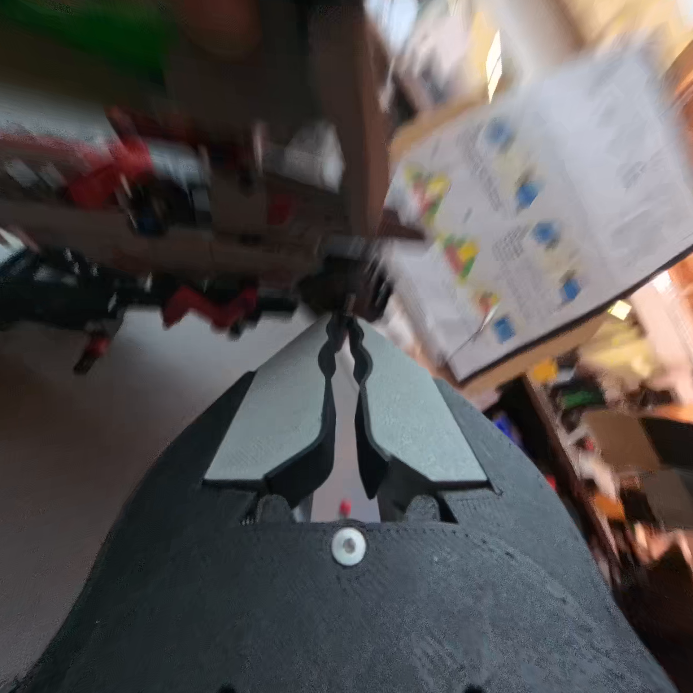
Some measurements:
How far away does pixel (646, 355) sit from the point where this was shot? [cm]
489.9
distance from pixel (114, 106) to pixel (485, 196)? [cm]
36.3
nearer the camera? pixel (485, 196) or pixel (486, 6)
pixel (485, 196)
